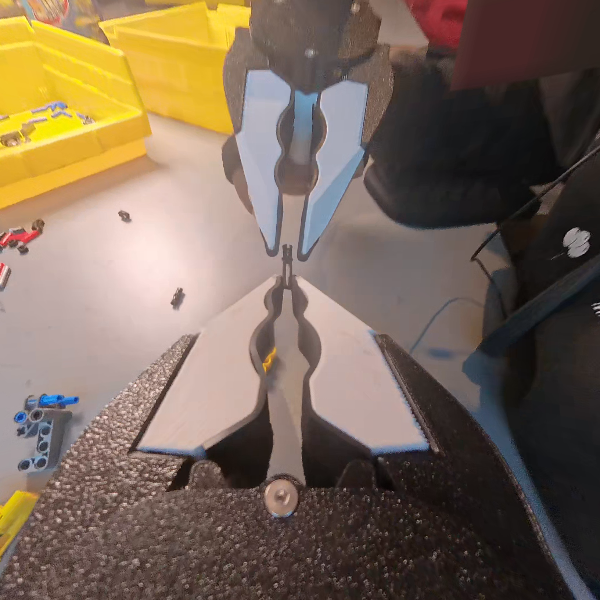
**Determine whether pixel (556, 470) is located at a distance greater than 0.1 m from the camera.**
Yep.

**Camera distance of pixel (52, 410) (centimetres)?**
16.0 cm.

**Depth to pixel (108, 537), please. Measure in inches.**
1.8 in.

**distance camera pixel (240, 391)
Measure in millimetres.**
76 mm.

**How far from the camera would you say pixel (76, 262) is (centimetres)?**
26.1 cm.

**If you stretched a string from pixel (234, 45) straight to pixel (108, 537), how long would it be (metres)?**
0.216 m.

